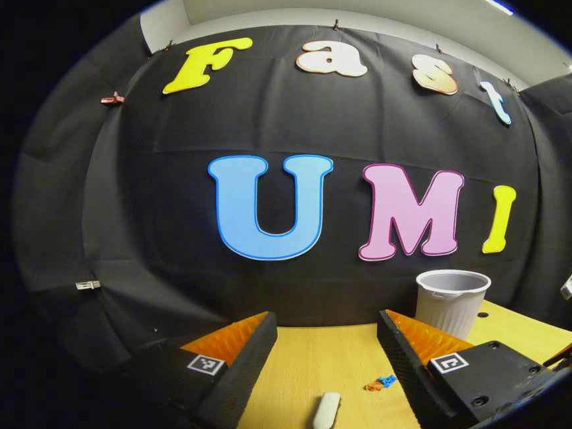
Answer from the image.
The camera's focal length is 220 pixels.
How far away from the viewer does the surface at (x=371, y=234) sit in mm?
Roughly 535 millimeters.

How far off is the surface at (x=441, y=303) from whoever took this picture in mm?
Roughly 365 millimeters.

Using depth, how far is the surface at (x=449, y=221) from the surface at (x=490, y=204) in mm?
Roughly 223 millimeters.

What's the range from the camera to the surface at (x=304, y=83) in mm?
Roughly 507 millimeters.

how far away is the surface at (x=198, y=149) from the camera in this shot
(Unit: mm)
Roughly 541 millimeters.

From the camera, how far is the surface at (x=184, y=143) in mm?
Roughly 545 millimeters.

How far into the scene is the surface at (x=449, y=221), counting from the camera in mm?
Roughly 503 millimeters.

How far does the surface at (x=490, y=204) lie from the point of view of this shot in mm?
Roughly 475 millimeters.

